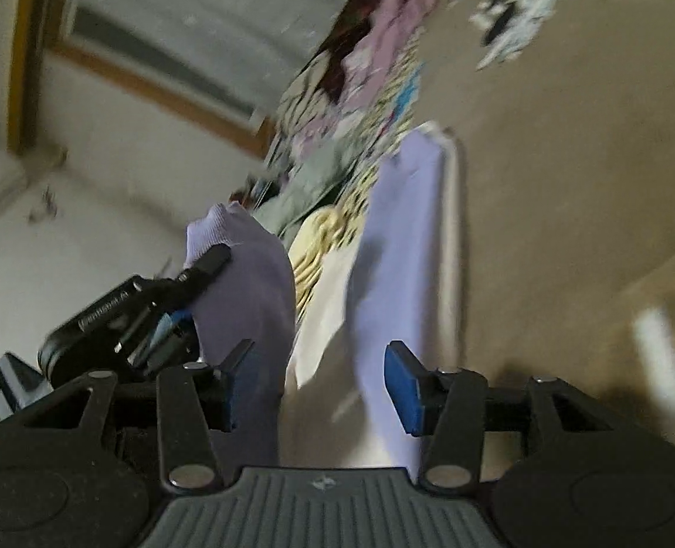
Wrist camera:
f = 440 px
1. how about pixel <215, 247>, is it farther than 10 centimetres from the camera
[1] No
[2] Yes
[2]
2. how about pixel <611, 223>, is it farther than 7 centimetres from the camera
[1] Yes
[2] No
[1]
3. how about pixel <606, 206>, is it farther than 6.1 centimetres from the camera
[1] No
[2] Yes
[2]
